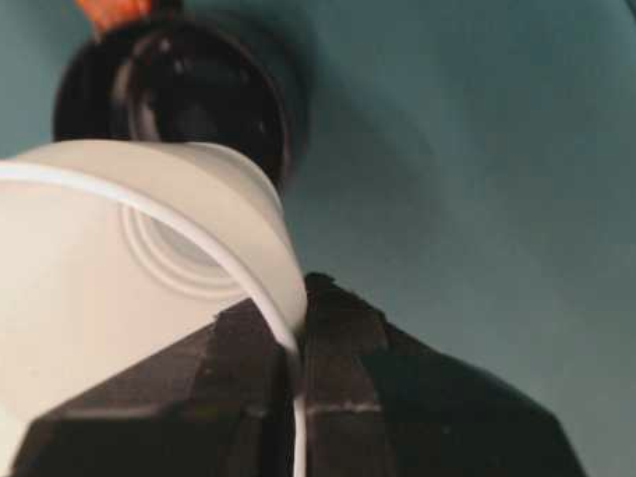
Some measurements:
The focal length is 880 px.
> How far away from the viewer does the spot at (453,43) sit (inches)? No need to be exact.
12 in from the camera.
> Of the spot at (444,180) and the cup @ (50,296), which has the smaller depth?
Closer: the cup @ (50,296)
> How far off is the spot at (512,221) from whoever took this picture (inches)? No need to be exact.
Roughly 13 in from the viewpoint.
